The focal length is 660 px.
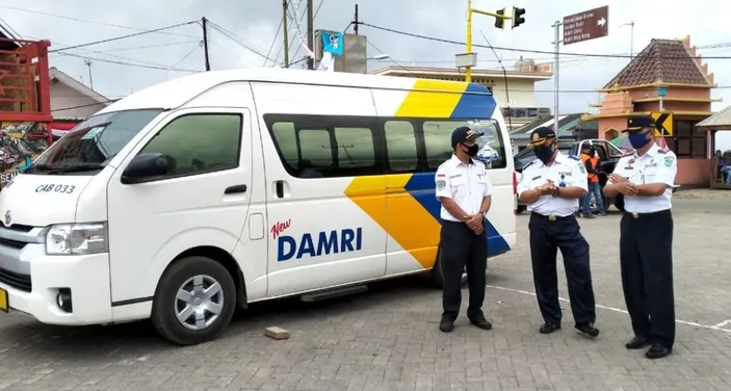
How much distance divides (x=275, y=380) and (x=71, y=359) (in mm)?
1741

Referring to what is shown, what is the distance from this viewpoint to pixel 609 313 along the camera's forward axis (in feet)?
21.5

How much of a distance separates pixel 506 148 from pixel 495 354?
132 inches

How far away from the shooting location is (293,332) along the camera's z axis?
599 centimetres

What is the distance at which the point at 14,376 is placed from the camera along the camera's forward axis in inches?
190

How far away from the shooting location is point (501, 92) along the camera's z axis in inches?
2277

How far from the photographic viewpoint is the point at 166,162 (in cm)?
521

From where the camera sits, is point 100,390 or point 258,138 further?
point 258,138

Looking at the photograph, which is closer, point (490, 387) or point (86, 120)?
point (490, 387)

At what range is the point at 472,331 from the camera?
600cm

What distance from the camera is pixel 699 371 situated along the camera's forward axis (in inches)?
190

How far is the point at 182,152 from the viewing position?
17.9ft

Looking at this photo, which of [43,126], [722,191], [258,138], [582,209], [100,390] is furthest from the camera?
[722,191]

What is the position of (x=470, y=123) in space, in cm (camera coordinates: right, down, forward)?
(125, -86, 786)

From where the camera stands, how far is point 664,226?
5055 mm

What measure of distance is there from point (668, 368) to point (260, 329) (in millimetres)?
3429

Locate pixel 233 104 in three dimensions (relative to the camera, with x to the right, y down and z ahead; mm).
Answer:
(-1158, -798, 5801)

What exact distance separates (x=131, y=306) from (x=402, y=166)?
10.3ft

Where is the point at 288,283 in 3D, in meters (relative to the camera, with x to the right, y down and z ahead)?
(-0.71, 0.81, 6.09)

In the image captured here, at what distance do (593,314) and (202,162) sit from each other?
11.8 feet

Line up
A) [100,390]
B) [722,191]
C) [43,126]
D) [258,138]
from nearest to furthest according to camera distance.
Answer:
[100,390]
[258,138]
[43,126]
[722,191]

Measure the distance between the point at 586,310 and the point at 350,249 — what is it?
226 centimetres

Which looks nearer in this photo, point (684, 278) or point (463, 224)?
point (463, 224)
